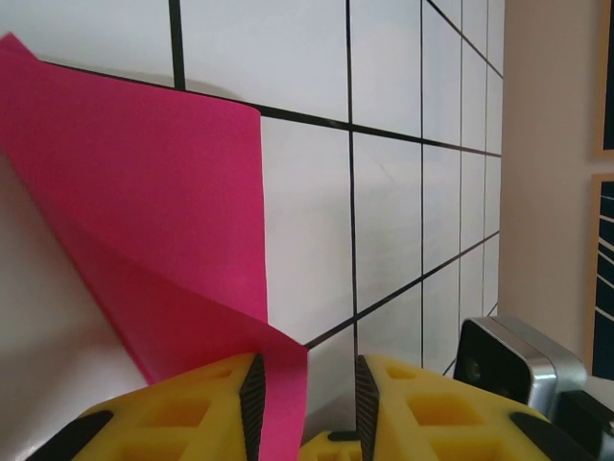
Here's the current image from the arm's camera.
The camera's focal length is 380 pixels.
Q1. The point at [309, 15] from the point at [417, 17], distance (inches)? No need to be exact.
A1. 5 inches

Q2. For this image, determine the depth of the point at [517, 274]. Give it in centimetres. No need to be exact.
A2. 56 centimetres

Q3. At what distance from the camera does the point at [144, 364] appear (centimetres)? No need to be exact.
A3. 11 centimetres

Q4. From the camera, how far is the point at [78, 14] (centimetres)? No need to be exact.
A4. 9 centimetres

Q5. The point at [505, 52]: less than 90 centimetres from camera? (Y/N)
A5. Y

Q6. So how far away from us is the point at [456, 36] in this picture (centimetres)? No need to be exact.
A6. 32 centimetres

